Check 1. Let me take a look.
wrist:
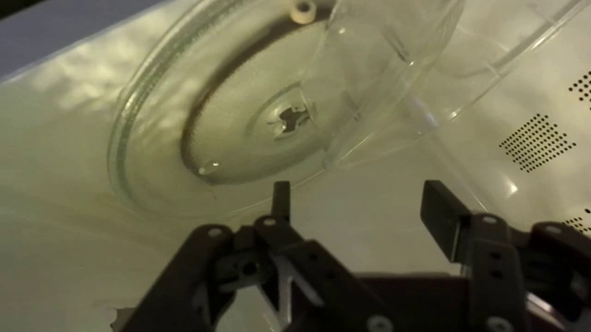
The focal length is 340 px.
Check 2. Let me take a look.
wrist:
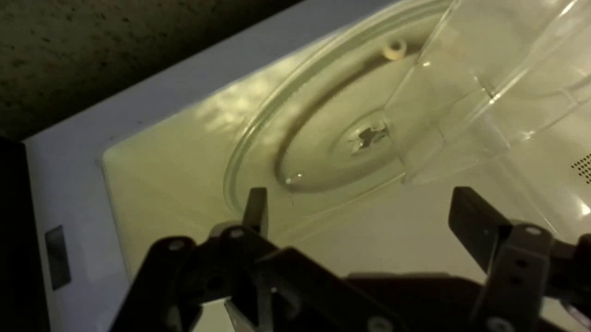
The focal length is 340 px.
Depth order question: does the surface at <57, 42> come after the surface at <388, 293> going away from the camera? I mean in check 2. yes
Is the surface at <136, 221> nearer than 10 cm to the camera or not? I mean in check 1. no
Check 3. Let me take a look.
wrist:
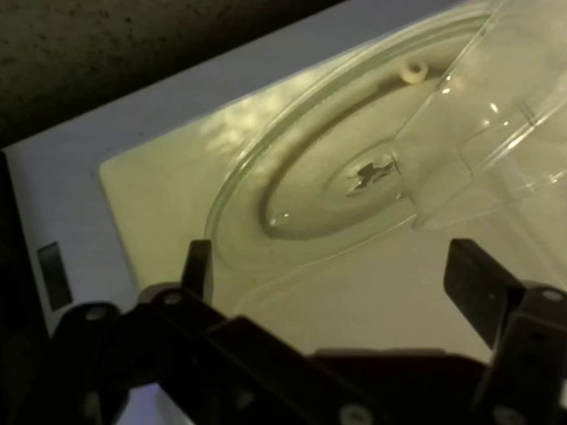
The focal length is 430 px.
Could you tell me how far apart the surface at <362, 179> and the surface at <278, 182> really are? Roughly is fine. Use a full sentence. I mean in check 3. Taking depth into account, the surface at <362, 179> and the surface at <278, 182> are 8 cm apart.
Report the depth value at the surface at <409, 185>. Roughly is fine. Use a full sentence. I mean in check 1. Measured from the camera, the surface at <409, 185> is 40 cm away.
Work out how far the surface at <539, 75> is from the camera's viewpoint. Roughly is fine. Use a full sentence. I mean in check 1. The distance from the camera to the surface at <539, 75> comes out to 26 cm.
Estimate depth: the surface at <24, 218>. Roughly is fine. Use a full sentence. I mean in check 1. The surface at <24, 218> appears at a camera distance of 17 cm.
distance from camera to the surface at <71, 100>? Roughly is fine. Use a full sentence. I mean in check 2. The depth of the surface at <71, 100> is 20 cm.
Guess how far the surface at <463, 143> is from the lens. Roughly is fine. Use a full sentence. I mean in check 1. The photo places the surface at <463, 143> at a depth of 37 cm.
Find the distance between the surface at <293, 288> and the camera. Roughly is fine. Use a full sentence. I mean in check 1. The camera depth at the surface at <293, 288> is 10 cm.
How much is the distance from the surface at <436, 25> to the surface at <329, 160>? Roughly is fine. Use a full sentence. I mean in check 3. Going straight from the surface at <436, 25> to the surface at <329, 160> covers 10 cm.
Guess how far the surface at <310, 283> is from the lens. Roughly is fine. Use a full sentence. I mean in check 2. The distance between the lens and the surface at <310, 283> is 8 cm.
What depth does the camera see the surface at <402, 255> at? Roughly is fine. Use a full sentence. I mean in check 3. The photo places the surface at <402, 255> at a depth of 46 cm.
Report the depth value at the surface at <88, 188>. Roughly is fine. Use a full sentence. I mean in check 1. The distance from the camera to the surface at <88, 188> is 20 cm.
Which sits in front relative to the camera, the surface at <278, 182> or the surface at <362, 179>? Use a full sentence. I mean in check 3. Comparing the surface at <278, 182> with the surface at <362, 179>, the nearer to the camera is the surface at <278, 182>.
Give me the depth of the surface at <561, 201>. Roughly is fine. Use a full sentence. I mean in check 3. The distance from the camera to the surface at <561, 201> is 41 cm.
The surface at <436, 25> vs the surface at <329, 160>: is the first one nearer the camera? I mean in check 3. yes
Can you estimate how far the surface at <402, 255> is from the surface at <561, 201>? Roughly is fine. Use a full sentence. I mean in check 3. The segment joining the surface at <561, 201> and the surface at <402, 255> has a length of 15 cm.
